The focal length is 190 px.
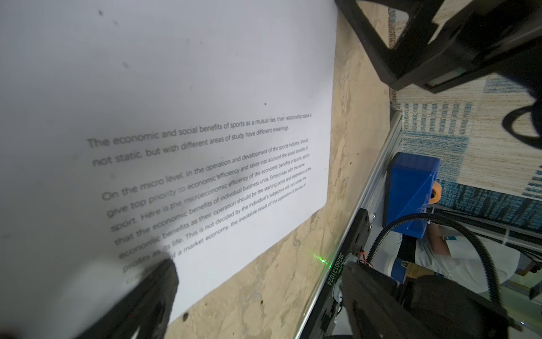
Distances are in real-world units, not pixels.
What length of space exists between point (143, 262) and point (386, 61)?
0.203 meters

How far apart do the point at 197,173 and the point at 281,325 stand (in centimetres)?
18.1

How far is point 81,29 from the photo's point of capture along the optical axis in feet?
0.193

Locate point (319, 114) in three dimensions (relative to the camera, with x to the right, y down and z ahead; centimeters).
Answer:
(4.8, -3.9, 15.8)

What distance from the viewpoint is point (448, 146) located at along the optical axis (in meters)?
0.360

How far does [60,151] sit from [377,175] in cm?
35.6

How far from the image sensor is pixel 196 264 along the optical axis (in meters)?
0.105

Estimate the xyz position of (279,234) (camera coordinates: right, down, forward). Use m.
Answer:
(0.014, 0.054, 0.155)

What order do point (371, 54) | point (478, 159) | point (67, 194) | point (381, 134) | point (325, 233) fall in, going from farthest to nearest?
point (478, 159) → point (381, 134) → point (325, 233) → point (371, 54) → point (67, 194)

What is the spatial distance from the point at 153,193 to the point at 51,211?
1.19 inches

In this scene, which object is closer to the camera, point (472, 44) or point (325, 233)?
point (472, 44)

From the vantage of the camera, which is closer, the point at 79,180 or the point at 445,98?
the point at 79,180

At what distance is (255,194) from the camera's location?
126 millimetres

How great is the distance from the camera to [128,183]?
0.076 metres

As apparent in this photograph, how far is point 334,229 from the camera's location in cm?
23.4

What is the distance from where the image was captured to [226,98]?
9.7cm

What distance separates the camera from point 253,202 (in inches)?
4.95

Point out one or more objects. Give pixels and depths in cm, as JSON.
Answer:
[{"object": "blue box", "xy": [411, 191], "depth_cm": 34.2}, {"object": "frontmost sheet", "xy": [205, 87], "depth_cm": 8.9}]
